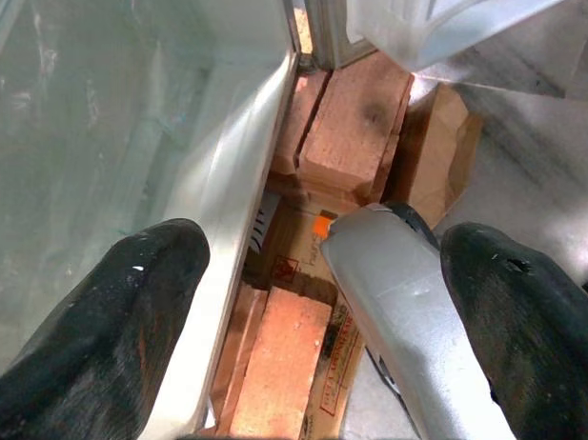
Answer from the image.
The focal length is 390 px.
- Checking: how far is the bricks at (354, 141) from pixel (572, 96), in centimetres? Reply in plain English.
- The distance from the bricks at (354, 141) to pixel (572, 96) is 47 cm.
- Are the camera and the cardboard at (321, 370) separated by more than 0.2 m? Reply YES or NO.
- YES
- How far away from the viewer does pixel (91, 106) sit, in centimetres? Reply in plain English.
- The estimated depth of pixel (91, 106) from the camera is 29 cm.
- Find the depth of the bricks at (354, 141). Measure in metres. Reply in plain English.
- The distance between the lens and the bricks at (354, 141) is 0.47 m.
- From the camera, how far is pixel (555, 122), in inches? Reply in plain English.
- In this image, the depth of pixel (555, 122) is roughly 26 in.
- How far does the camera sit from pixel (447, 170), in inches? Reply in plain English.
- Looking through the camera, pixel (447, 170) is about 24 in away.
